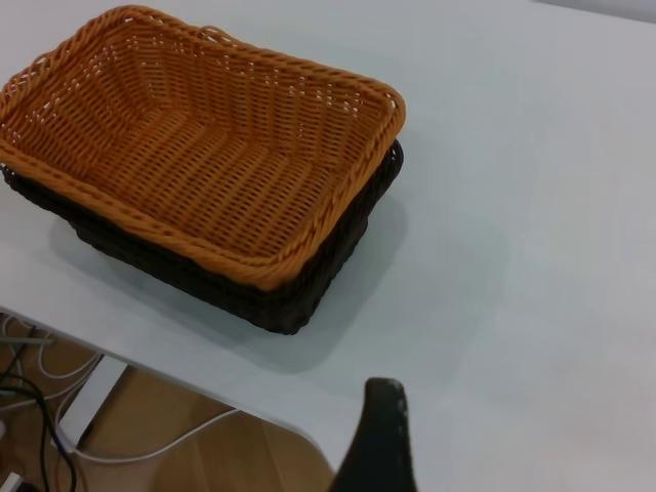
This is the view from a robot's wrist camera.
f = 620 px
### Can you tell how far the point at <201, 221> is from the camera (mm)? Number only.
547

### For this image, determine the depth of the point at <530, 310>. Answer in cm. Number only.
52.3

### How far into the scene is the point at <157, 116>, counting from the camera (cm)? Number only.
61.3

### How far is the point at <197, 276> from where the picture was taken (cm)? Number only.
45.4

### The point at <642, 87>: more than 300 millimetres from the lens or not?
Yes

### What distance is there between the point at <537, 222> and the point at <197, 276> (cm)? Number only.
31.2

